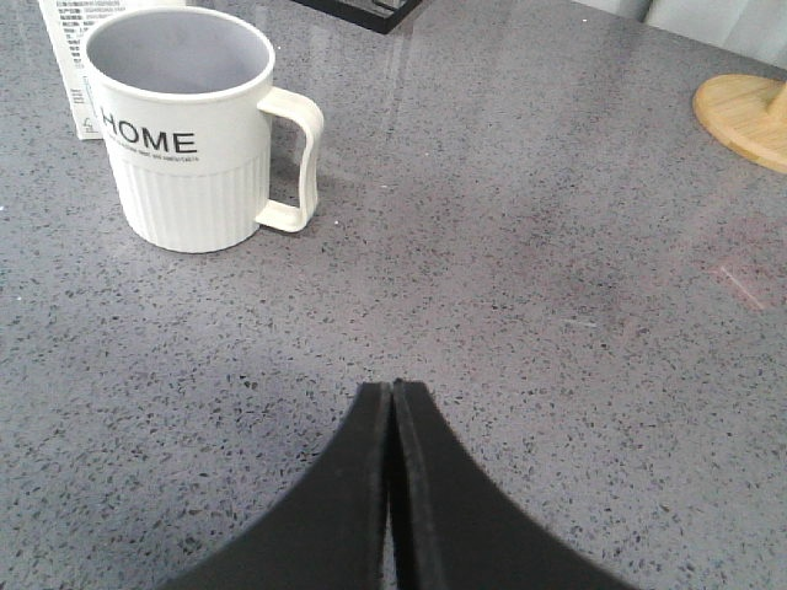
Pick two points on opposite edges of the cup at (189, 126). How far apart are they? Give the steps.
Actual size ≈ 9.4 cm
Opposite edges: (105, 146), (309, 98)
Size in pixels = √((309 − 105)² + (146 − 98)²) = 210 px
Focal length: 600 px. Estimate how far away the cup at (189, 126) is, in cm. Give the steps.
Distance = focal length × actual size ÷ size in pixels = 600 × 9.4 ÷ 210 = 26.9 cm
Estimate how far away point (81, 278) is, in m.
0.295
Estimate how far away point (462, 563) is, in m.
0.060
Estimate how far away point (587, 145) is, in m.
0.439
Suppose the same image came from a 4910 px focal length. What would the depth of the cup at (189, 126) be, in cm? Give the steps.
Distance = focal length × actual size ÷ size in pixels = 4910 × 9.4 ÷ 210 = 219.8 cm
